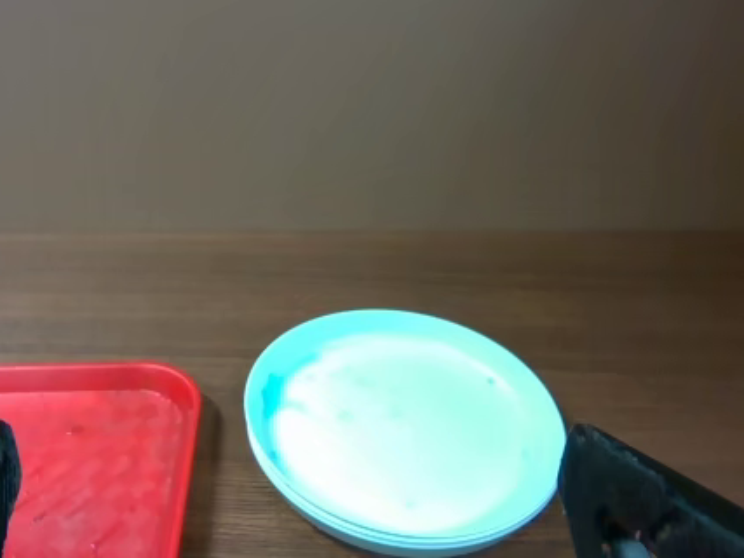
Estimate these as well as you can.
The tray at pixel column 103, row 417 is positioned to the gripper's left.
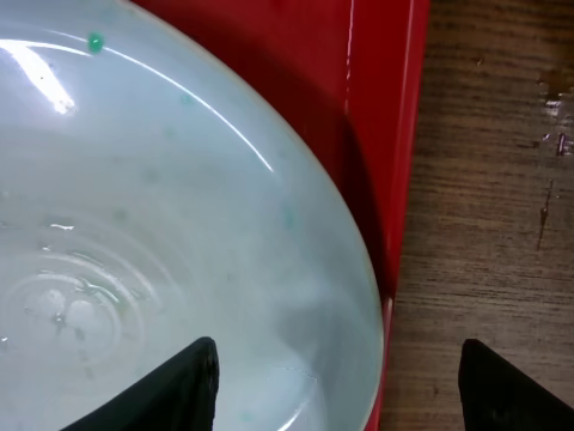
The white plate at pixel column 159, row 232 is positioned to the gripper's left.
